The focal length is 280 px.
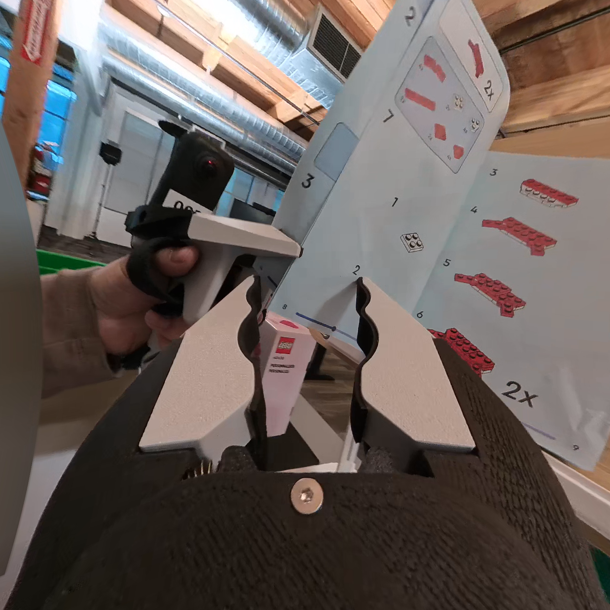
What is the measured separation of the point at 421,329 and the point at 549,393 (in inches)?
3.79

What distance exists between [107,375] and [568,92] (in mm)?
3987

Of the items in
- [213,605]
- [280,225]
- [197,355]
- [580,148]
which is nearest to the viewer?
[213,605]

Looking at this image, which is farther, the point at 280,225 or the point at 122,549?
the point at 280,225

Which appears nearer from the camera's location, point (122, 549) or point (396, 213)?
point (122, 549)

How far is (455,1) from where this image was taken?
132 millimetres

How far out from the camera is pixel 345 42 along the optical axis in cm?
228.1

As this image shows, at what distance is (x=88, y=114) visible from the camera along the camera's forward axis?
5026 mm

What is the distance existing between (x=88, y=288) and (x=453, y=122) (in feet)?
0.846

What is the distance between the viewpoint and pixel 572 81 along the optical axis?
2484mm

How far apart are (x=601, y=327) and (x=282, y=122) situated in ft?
18.601

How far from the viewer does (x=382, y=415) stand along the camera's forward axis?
0.068m

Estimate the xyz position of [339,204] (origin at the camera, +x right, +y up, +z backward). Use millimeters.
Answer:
(17, 48, -133)

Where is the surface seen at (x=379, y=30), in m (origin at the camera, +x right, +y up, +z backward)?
(0.032, 0.117, -0.117)

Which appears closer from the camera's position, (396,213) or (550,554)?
(550,554)

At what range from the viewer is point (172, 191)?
0.225m

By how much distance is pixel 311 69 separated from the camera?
233.3 centimetres

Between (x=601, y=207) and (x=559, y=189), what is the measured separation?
0.028 meters

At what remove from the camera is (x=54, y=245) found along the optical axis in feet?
14.586

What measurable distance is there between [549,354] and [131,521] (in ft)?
0.603

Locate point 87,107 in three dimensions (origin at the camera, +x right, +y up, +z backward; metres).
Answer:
(-3.783, 3.444, -4.906)

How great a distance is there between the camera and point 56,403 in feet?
0.963

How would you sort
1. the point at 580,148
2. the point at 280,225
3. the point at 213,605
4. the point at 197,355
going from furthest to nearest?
the point at 580,148 → the point at 280,225 → the point at 197,355 → the point at 213,605
